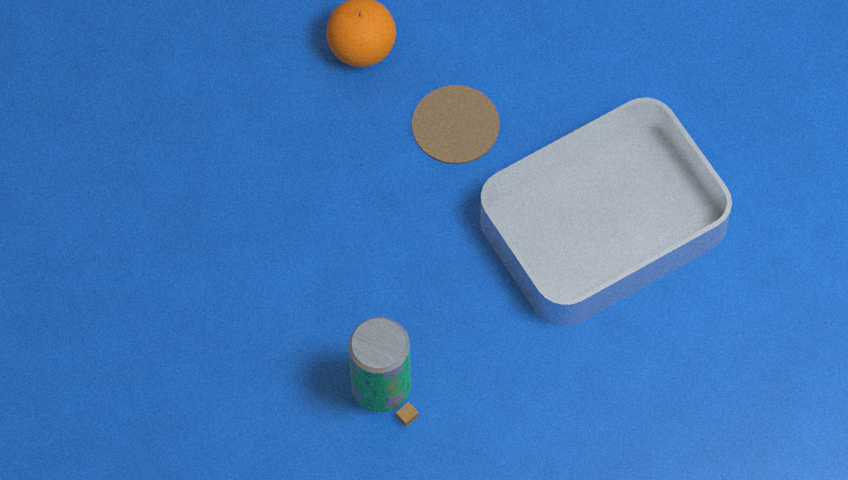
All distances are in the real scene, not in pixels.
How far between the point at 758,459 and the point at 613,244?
300 millimetres

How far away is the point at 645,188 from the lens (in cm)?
305.9

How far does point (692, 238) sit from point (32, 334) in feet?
2.449

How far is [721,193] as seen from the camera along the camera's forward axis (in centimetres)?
300.4

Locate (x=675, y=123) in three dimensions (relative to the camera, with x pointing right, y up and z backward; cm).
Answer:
(28.6, 13.2, -302.9)

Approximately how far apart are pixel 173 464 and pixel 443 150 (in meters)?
0.485

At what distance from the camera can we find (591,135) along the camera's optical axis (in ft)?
10.004

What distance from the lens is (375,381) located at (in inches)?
112.67

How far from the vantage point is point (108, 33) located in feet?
10.351

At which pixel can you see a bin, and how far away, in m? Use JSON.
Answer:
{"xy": [604, 211], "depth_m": 3.047}

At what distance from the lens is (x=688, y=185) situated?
3.061 metres

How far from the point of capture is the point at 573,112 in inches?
122.27

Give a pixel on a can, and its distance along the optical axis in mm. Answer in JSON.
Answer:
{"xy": [380, 364], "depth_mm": 2840}

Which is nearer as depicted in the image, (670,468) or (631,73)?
(670,468)

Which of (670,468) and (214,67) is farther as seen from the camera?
(214,67)

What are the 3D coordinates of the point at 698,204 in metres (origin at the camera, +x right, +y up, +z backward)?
(0.314, 0.041, -3.050)

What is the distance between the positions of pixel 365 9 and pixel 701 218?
1.496 feet

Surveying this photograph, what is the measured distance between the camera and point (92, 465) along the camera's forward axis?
2923 millimetres
